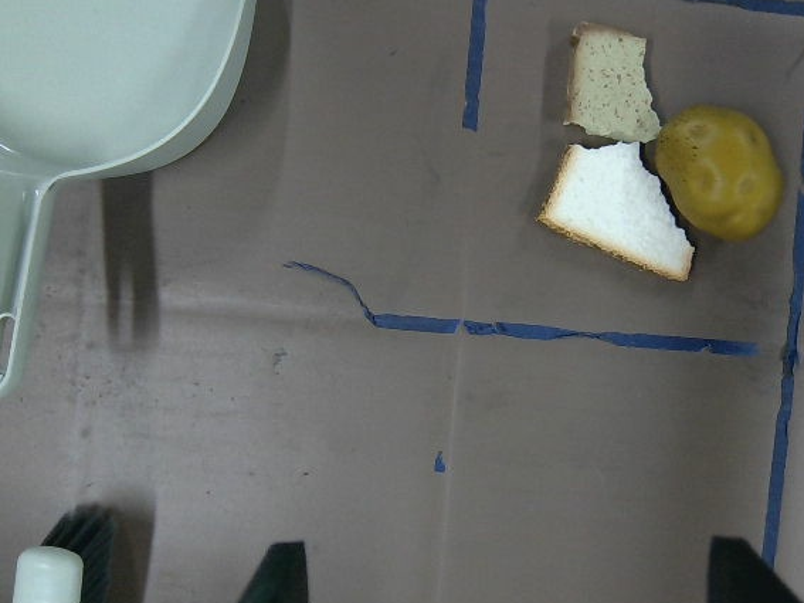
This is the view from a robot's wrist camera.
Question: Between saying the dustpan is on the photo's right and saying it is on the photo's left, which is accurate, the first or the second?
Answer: the second

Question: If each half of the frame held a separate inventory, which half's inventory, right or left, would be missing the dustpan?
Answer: right

